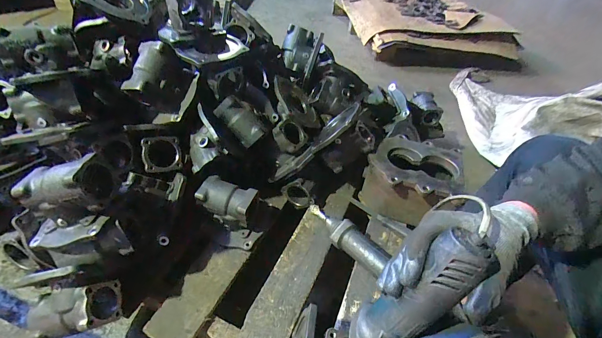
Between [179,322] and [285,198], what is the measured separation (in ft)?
1.251

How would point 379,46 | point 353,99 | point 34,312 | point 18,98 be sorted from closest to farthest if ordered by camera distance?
1. point 34,312
2. point 18,98
3. point 353,99
4. point 379,46

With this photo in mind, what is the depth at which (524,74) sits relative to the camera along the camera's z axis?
7.332 ft

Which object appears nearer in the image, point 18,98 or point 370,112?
point 18,98

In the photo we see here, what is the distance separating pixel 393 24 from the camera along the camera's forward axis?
1.729 m

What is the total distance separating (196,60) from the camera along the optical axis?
69.5cm

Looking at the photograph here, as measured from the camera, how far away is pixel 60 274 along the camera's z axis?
46.3cm

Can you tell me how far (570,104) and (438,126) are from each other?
478 mm

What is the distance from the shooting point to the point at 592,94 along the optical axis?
4.247 ft

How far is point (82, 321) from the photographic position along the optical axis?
480 mm

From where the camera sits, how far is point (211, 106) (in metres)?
0.726

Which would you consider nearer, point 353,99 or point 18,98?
point 18,98

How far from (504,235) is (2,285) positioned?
1024 millimetres

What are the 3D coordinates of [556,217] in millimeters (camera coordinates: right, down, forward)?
(288, 54, 330)

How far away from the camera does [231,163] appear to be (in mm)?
750

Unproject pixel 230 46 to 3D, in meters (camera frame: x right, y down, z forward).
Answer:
(-0.179, -0.312, 0.749)

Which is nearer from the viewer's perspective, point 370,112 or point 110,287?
point 110,287

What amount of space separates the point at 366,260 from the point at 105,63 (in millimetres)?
795

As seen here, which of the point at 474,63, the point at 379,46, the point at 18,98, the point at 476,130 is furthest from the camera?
the point at 474,63

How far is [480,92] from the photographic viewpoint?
1489 millimetres

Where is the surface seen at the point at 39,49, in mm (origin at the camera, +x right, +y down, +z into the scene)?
(-530, -242, 595)

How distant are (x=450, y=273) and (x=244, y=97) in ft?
2.076

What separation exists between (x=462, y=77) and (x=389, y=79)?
1.211 feet
